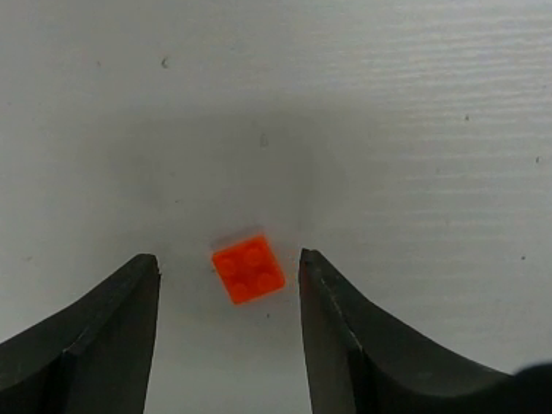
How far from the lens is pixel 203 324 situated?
0.172 m

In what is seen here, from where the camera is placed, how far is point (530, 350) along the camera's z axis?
0.164 metres

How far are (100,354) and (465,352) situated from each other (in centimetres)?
11.4

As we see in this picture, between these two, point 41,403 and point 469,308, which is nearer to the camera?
point 41,403

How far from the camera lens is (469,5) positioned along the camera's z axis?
5.51 inches

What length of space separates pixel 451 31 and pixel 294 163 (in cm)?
5.1

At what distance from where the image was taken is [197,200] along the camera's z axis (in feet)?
0.529

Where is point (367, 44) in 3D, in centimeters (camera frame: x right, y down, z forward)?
(2.3, -4.1, 14.5)

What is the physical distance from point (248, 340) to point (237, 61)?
0.265 ft

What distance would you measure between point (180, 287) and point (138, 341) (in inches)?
2.15

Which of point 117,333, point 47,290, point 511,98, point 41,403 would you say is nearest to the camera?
point 41,403

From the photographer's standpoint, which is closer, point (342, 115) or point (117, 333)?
point (117, 333)

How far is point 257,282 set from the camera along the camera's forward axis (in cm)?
16.4

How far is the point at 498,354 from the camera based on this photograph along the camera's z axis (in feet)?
0.543

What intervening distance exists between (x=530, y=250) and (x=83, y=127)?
0.126 metres

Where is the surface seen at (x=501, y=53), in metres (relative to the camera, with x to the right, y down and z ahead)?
(0.055, -0.038, 0.142)

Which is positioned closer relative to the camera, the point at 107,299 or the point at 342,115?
the point at 107,299

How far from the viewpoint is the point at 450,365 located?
0.077 metres

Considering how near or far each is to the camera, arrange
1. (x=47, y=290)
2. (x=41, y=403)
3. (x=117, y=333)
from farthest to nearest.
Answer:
1. (x=47, y=290)
2. (x=117, y=333)
3. (x=41, y=403)

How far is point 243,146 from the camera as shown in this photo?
155 mm

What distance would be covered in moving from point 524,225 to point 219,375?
0.097 m

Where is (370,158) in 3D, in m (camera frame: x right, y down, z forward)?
(0.025, -0.013, 0.153)

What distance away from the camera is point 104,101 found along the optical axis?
6.12 inches
